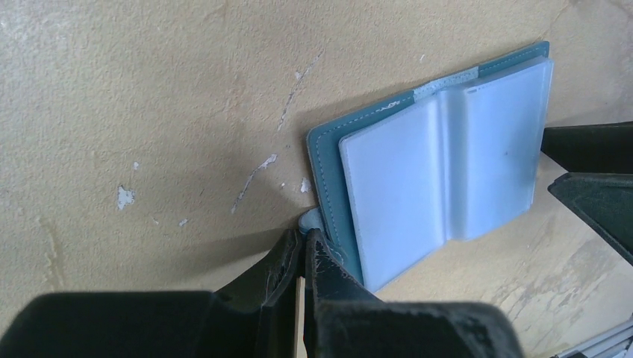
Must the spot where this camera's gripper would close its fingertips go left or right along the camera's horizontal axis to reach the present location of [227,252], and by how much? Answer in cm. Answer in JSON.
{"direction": "left", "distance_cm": 3.3}

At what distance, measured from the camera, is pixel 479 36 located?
16.1 cm

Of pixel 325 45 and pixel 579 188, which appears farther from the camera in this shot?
pixel 579 188

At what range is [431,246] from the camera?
18.5cm

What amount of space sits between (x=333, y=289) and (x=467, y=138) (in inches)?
4.60

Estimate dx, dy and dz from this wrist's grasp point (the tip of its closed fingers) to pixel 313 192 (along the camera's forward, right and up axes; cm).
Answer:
(0.1, 0.4, 2.0)

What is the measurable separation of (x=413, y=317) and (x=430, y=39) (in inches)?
5.81

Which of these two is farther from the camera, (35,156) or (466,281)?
(466,281)

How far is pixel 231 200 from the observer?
0.13 meters

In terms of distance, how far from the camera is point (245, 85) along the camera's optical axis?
0.389 feet

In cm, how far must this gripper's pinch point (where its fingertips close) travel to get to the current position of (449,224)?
9.2

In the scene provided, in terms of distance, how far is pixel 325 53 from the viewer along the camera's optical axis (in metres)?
0.13

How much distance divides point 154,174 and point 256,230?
48mm

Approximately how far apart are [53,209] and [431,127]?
0.509ft

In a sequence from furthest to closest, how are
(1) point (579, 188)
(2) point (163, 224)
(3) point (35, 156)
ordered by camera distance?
(1) point (579, 188) → (2) point (163, 224) → (3) point (35, 156)

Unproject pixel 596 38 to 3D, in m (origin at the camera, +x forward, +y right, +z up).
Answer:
(0.207, 0.180, 0.094)

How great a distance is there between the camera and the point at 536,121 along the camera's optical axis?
18.0 cm

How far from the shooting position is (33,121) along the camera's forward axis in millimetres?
95

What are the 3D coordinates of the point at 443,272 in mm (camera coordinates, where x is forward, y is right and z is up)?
(222, 85, -63)

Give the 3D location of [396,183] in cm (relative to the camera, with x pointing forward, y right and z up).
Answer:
(15.6, 3.7, 0.0)

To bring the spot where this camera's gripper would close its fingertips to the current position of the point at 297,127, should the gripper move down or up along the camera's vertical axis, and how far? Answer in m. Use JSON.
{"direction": "up", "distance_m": 0.048}

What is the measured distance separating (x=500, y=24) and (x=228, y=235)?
171mm

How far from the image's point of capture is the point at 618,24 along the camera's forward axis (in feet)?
0.70

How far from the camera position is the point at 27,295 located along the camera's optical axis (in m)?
0.11

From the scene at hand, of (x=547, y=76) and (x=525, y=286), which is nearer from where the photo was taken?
(x=547, y=76)

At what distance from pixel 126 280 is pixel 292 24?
0.12 m

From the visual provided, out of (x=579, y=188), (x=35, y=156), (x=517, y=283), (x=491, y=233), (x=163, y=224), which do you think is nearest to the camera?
(x=35, y=156)
